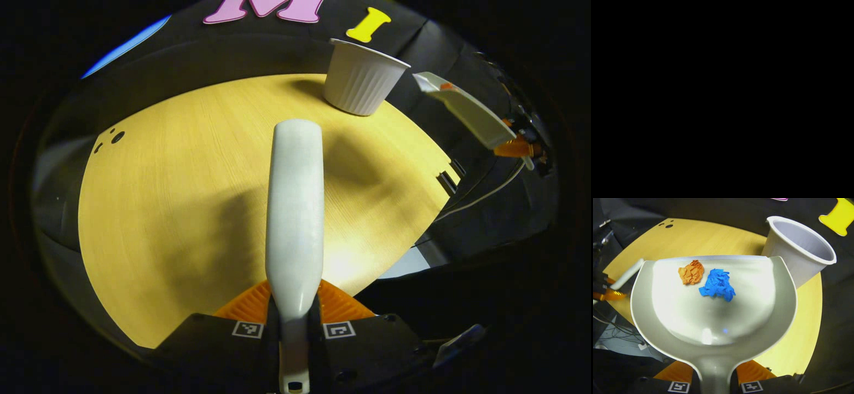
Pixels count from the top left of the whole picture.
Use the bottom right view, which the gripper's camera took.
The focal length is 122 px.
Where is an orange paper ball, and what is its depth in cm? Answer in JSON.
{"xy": [691, 272], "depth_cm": 16.1}
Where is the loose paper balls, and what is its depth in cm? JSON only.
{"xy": [717, 284], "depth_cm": 15.7}
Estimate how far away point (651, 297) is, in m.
0.153
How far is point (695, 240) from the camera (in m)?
0.338
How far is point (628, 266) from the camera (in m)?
0.305
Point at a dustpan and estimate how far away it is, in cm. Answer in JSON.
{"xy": [713, 310], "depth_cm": 15.3}
